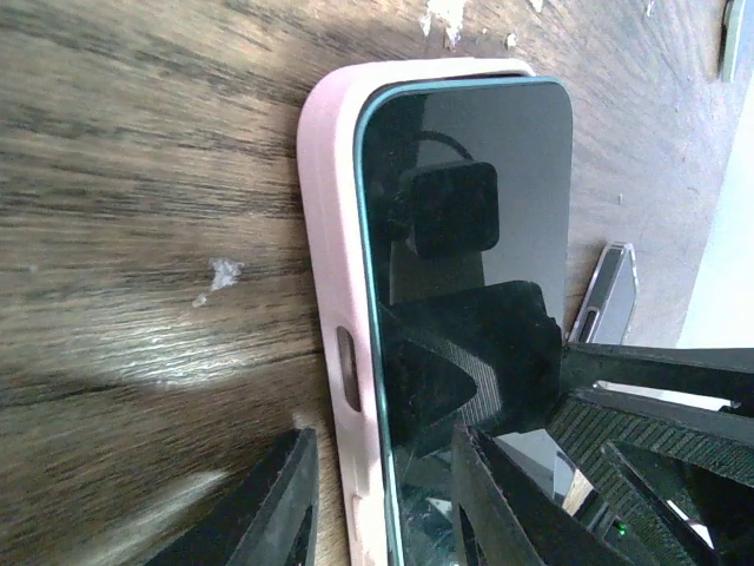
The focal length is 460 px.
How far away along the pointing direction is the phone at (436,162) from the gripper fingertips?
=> 0.6 inches
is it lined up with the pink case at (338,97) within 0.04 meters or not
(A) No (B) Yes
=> (A)
